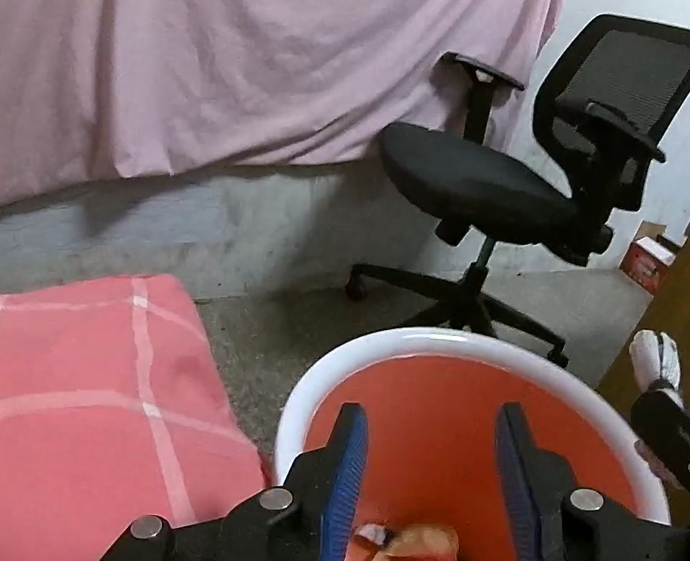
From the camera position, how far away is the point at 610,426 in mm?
295

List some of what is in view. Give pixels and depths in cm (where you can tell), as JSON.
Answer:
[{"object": "pink checked tablecloth", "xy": [31, 408]}, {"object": "pink sheet", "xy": [175, 0], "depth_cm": 65.8}, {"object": "black office chair", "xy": [536, 185]}]

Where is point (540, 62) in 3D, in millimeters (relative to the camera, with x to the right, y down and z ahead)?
(526, -636, 1055)

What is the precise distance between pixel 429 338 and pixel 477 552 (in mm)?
264

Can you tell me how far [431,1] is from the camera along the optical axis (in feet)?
2.825

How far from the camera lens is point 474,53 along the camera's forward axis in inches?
38.55

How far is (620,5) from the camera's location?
40.95 inches

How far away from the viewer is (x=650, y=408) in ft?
0.409

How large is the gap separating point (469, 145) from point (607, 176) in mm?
443

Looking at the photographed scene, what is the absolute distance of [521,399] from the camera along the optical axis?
1.147 ft

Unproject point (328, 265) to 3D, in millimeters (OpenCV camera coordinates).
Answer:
(-46, -41, 1200)

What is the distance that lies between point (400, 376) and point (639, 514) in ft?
0.715

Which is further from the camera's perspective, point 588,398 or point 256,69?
point 256,69

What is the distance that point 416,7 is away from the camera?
859mm

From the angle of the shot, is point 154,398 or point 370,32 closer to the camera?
point 154,398

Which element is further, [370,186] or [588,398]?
[370,186]

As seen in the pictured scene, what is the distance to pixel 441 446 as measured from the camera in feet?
1.282

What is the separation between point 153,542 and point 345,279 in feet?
3.885
